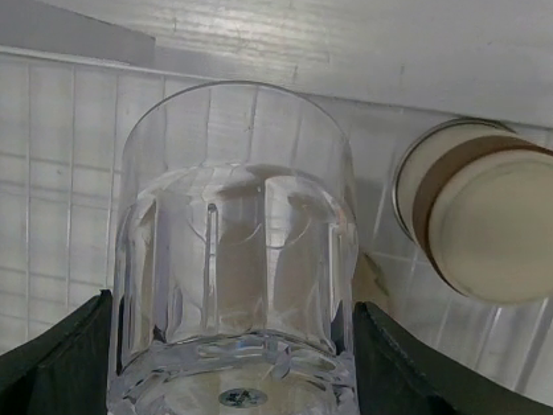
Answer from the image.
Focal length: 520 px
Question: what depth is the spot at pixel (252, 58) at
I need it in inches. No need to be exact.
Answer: 13 inches

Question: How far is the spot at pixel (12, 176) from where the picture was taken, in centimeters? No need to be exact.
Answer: 36 centimeters

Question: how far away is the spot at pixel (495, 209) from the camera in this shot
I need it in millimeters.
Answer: 206 millimeters

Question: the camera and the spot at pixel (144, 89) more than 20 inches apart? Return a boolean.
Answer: false

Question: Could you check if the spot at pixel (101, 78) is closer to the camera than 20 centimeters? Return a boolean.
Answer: false

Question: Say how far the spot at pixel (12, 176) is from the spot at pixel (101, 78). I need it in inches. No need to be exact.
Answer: 4 inches

